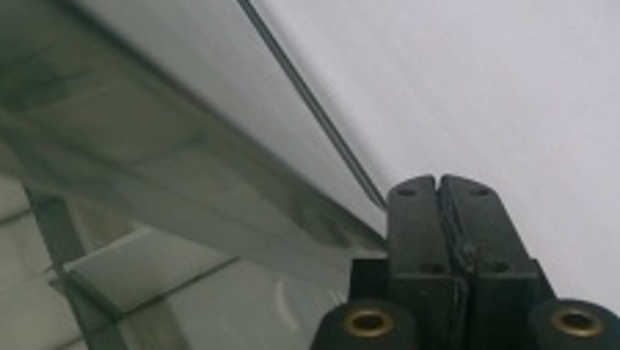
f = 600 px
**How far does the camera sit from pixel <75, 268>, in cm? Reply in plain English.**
In this image, the depth of pixel <75, 268> is roughly 15.5cm.

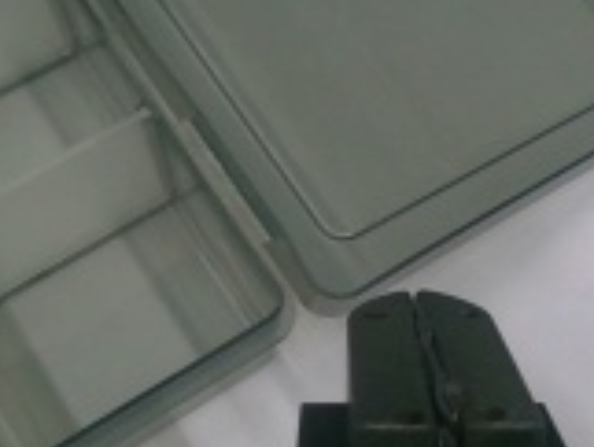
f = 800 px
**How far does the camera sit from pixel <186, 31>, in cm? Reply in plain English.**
In this image, the depth of pixel <186, 31> is roughly 21.7cm.

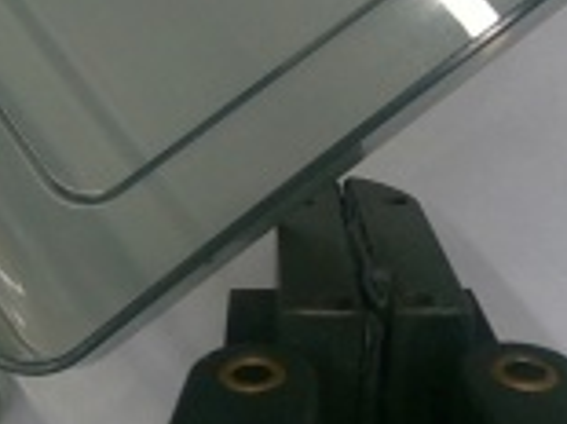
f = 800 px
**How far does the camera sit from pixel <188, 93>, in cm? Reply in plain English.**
In this image, the depth of pixel <188, 93> is roughly 11.6cm.

